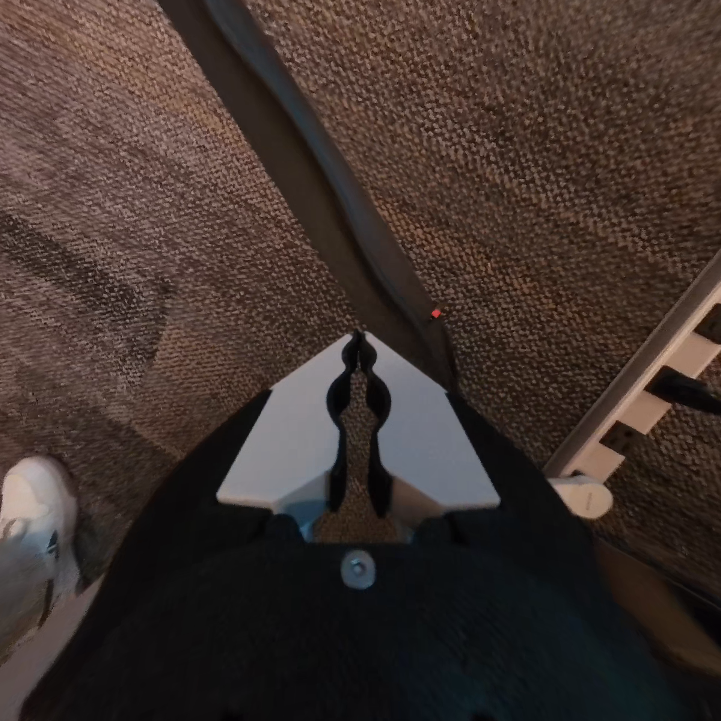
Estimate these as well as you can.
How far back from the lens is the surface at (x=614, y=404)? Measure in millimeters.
297 millimeters.
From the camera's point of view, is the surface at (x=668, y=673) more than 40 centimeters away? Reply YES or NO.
NO.
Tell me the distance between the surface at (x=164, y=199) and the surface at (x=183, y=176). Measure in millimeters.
38 millimeters.
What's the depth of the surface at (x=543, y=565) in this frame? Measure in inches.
2.1 inches.
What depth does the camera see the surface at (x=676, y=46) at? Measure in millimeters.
260 millimeters.
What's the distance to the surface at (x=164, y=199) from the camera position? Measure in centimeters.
37.0 centimeters.
